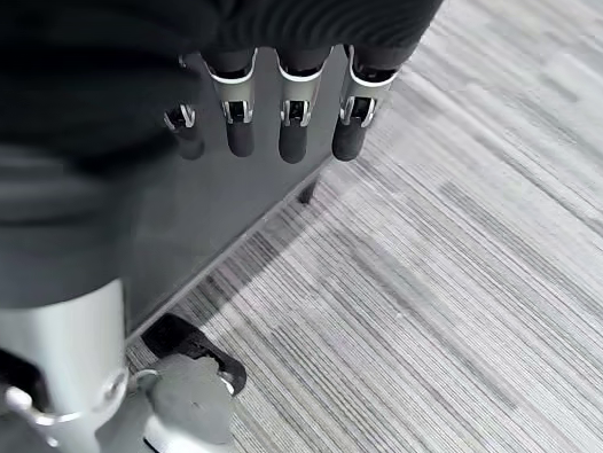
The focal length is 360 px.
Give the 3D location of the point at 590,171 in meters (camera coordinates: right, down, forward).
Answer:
(0.508, -0.096, 0.701)

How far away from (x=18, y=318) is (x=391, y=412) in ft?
1.902

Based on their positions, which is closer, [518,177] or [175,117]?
[175,117]

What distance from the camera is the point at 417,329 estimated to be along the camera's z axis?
59.2 centimetres

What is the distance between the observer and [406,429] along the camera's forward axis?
1.793 ft

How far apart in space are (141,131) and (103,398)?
8.6cm

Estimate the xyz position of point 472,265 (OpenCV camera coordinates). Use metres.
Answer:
(0.280, 0.065, 0.631)

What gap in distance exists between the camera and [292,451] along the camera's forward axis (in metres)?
0.527

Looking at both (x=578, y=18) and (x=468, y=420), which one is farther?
(x=578, y=18)

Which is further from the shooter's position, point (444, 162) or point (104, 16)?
point (444, 162)

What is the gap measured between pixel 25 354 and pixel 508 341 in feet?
2.162

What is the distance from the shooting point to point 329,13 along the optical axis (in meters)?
0.071

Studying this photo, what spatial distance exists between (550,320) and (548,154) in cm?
29.9

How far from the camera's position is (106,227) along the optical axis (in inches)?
2.62

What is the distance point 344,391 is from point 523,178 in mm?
485

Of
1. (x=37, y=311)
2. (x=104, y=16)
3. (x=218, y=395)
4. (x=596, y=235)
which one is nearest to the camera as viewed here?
(x=104, y=16)

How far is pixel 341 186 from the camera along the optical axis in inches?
26.20

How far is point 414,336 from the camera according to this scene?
58.8 cm

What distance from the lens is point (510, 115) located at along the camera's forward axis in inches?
28.79

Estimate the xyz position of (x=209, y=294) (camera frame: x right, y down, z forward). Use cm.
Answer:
(-15.4, 11.3, 59.0)

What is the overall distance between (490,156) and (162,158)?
0.738m

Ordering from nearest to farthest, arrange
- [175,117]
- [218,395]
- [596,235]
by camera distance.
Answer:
[175,117] < [218,395] < [596,235]

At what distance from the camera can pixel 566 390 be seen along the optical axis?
57.7 centimetres
